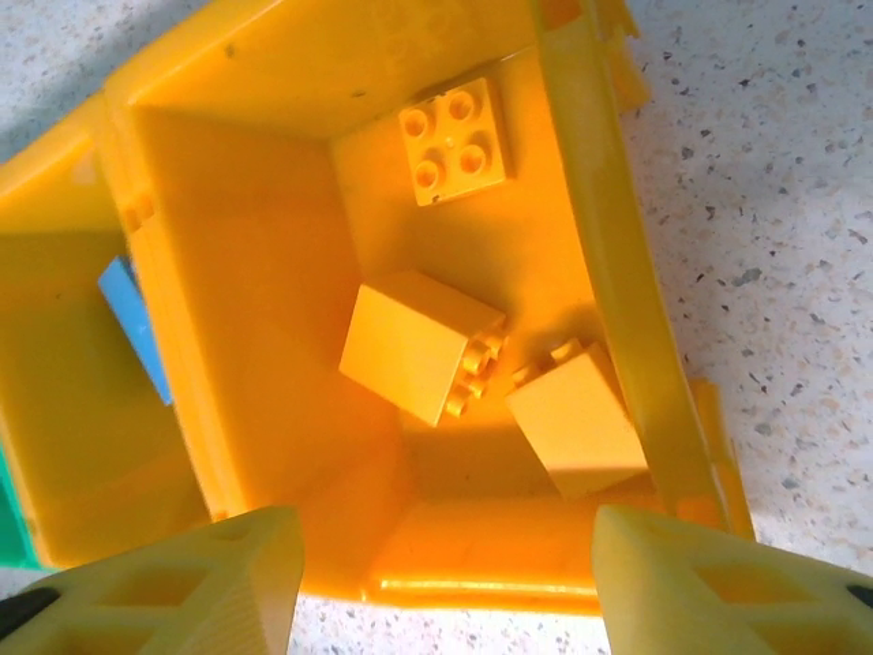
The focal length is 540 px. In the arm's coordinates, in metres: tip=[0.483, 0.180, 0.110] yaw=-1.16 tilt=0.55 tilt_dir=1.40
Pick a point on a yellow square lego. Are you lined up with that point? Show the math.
Yellow square lego: at (453, 130)
Spot straight below the gripper: (562, 409)
Gap right in the picture ≈ -0.036 m
Gap up in the picture ≈ 0.085 m
Picture right, in the arm's axes = (cos(yaw), sin(yaw)) = (cos(-1.16), sin(-1.16)) = (0.399, -0.917)
Picture up, in the arm's axes = (-sin(yaw), cos(yaw)) = (0.917, 0.399)
Move = gap right * picture right + gap up * picture up = -0.036 * (0.399, -0.917) + 0.085 * (0.917, 0.399) = (0.064, 0.067) m
New position = tip + move = (0.483, 0.180) + (0.064, 0.067) = (0.547, 0.247) m
Distance to move = sqrt(0.064^2 + 0.067^2) = 0.093 m
Lined up (within 0.02 m)? 0.093 >= 0.02, so no
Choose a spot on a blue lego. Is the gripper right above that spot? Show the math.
Blue lego: at (119, 287)
Spot straight below the gripper: (562, 409)
Gap right in the picture ≈ -0.184 m
Gap up in the picture ≈ 0.034 m
Picture right, in the arm's axes = (cos(yaw), sin(yaw)) = (cos(-1.16), sin(-1.16)) = (0.399, -0.917)
Picture up, in the arm's axes = (-sin(yaw), cos(yaw)) = (0.917, 0.399)
Move = gap right * picture right + gap up * picture up = -0.184 * (0.399, -0.917) + 0.034 * (0.917, 0.399) = (-0.042, 0.182) m
New position = tip + move = (0.483, 0.180) + (-0.042, 0.182) = (0.441, 0.362) m
Distance to move = sqrt((-0.042)^2 + 0.182^2) = 0.187 m
Lined up (within 0.02 m)? 0.187 >= 0.02, so no
